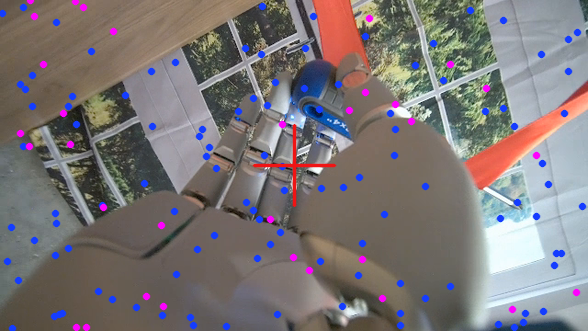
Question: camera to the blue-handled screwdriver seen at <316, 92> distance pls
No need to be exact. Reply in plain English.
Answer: I'd say 12 cm.

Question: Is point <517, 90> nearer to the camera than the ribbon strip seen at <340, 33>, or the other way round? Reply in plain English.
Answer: The ribbon strip seen at <340, 33>.

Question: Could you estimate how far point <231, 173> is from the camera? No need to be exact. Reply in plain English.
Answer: Close to 12 cm.

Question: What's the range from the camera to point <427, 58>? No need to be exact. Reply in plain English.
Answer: About 40 cm.

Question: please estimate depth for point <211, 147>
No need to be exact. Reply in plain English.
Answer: Around 46 cm.

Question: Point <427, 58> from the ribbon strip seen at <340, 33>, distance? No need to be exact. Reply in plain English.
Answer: Approximately 36 cm.

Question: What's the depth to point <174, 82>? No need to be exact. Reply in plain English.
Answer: The depth is 44 cm.

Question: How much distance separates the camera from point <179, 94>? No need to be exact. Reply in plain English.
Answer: Close to 44 cm.

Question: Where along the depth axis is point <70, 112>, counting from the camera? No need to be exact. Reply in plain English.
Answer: Maybe 47 cm.

